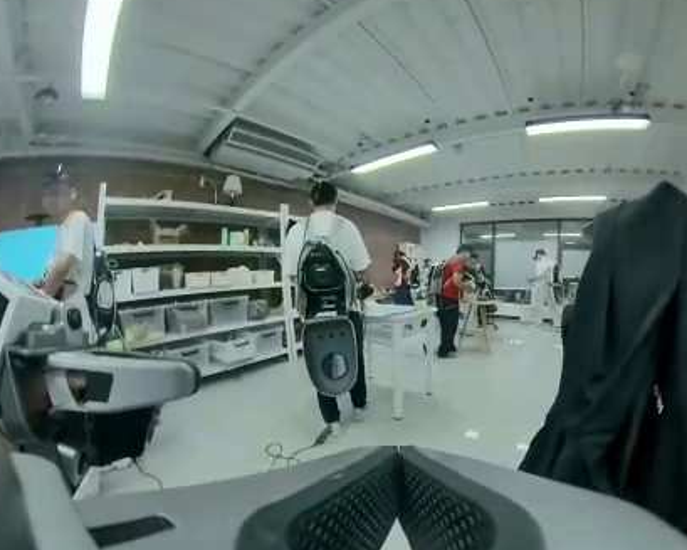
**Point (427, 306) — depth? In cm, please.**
204.4 cm.

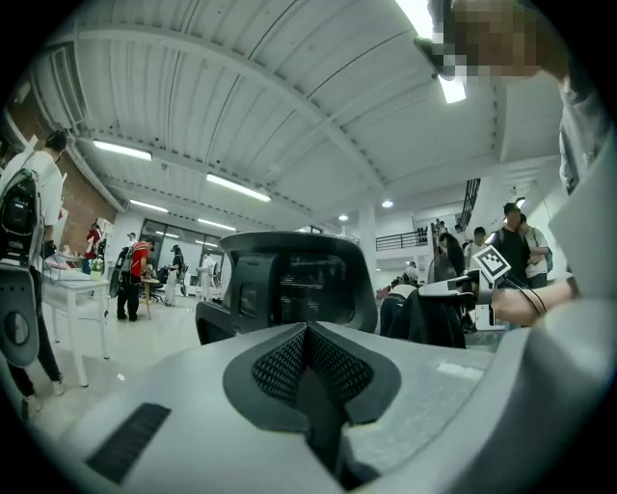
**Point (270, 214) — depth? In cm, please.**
425.9 cm.

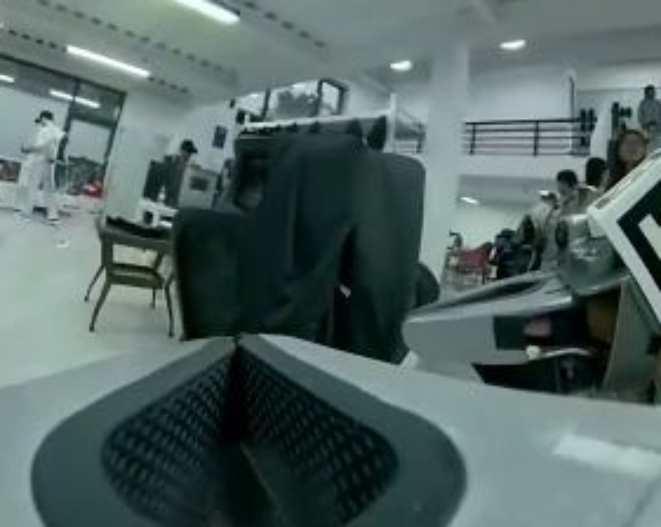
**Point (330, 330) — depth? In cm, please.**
50.1 cm.

